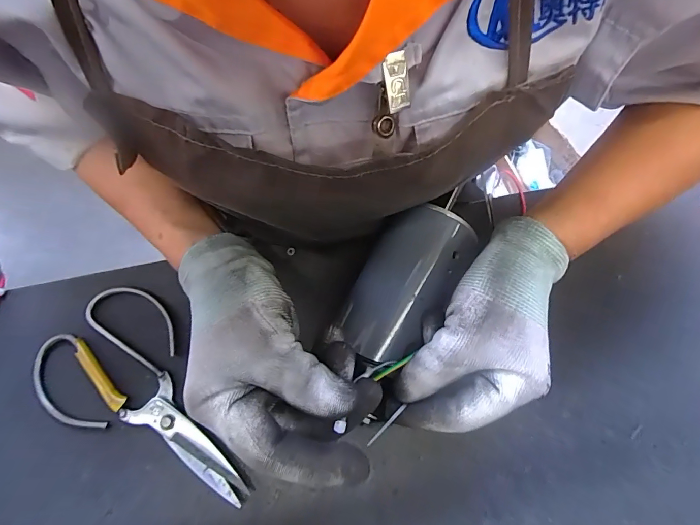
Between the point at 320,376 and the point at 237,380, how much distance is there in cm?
4.3

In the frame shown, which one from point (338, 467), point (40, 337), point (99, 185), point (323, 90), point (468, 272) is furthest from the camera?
point (40, 337)

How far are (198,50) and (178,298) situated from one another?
23.9 cm

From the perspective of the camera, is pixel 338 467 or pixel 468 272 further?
pixel 468 272

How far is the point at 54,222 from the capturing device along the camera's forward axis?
1369 millimetres

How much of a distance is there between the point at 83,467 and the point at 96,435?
0.027 m

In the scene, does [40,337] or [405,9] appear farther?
[40,337]

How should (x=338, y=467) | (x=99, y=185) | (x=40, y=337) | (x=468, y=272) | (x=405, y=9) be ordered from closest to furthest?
(x=405, y=9) < (x=338, y=467) < (x=468, y=272) < (x=99, y=185) < (x=40, y=337)

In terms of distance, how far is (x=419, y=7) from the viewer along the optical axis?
0.141 meters

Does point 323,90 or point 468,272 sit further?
point 468,272

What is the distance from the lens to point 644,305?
0.351m

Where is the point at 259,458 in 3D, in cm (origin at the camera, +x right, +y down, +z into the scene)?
(-4.3, 9.4, 19.2)

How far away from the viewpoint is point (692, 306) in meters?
0.354

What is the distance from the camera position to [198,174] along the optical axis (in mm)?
203

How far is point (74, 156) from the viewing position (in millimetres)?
300

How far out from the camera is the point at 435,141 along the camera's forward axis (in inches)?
7.72

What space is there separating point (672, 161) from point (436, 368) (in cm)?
19.8

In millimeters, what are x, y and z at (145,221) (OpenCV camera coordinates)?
(-141, -28, 276)

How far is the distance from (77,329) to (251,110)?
0.901 feet

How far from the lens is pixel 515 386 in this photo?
0.710ft

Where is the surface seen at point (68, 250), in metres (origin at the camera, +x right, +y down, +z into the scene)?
(-0.939, -0.042, 1.342)

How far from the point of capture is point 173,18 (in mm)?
168

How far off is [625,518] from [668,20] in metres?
0.336
